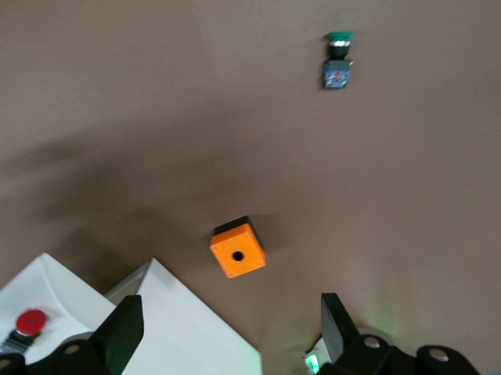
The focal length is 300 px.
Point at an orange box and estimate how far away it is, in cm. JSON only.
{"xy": [236, 246], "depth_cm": 53.1}
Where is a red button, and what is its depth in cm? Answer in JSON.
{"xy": [30, 323], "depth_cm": 44.5}
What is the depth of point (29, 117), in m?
0.51
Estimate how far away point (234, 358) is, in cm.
62.1
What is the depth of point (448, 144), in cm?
52.5
